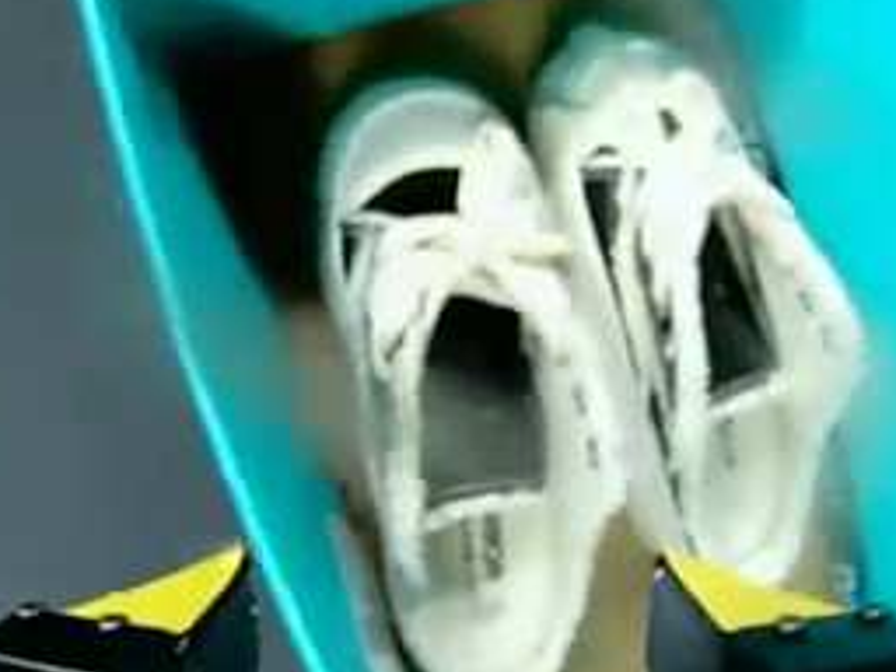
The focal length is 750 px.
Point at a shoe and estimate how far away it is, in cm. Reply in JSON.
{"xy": [484, 400], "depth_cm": 28.4}
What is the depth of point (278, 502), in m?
0.199
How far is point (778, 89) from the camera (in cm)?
32.2
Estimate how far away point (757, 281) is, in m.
0.308
